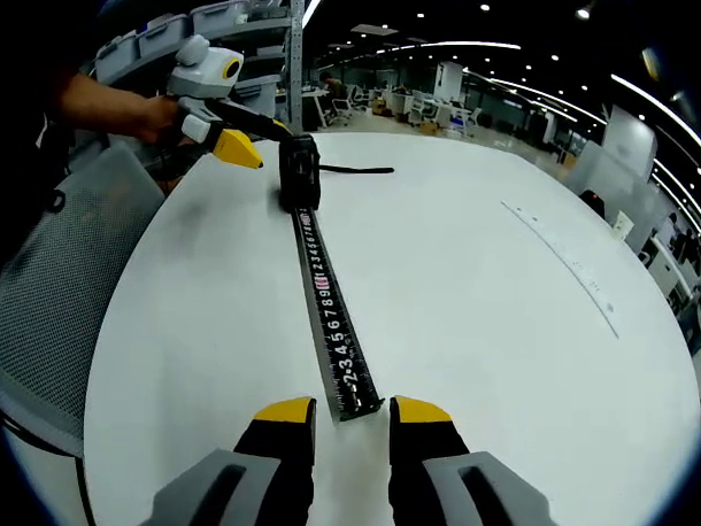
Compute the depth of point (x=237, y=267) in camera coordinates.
Its depth is about 21.2 centimetres.
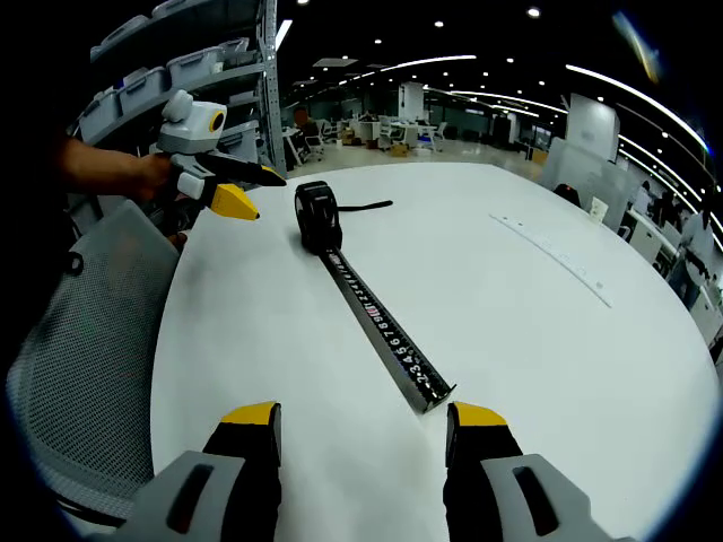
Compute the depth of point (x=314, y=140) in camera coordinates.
Its depth is about 423.3 centimetres.
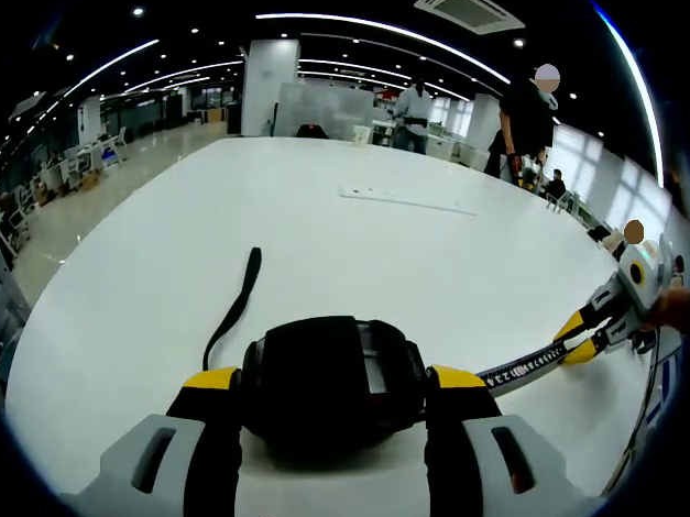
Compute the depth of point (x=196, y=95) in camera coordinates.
Its depth is about 368.1 centimetres.
